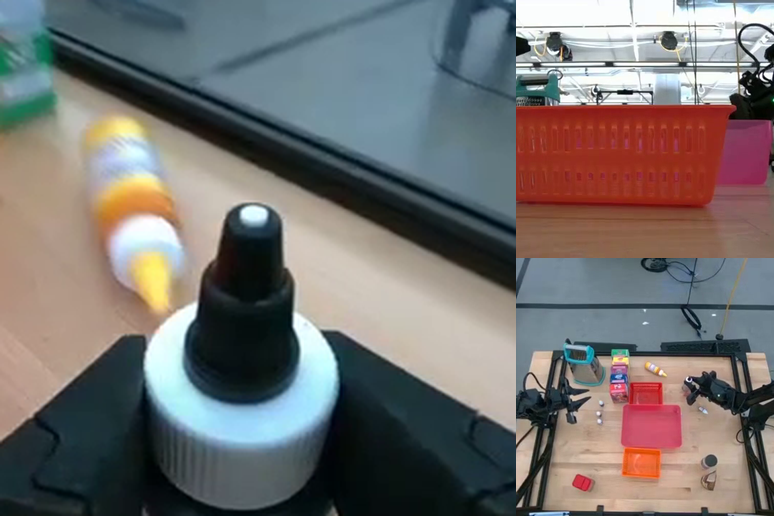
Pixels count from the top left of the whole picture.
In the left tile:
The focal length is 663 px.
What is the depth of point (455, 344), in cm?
24.1
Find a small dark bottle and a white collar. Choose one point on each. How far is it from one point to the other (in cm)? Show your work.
Small dark bottle: pixel (244, 385), depth ≈ 8.2 cm
White collar: pixel (226, 453), depth ≈ 8.1 cm
Offset in the image plane ≈ 0.8 cm
Depth offset = 8.2 - 8.1 = 0.1 cm
Total distance = √(offset in the image plane² + depth offset²) = √(0.8² + 0.1²) = 0.8 cm
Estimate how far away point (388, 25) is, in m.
2.93
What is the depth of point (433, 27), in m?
2.90
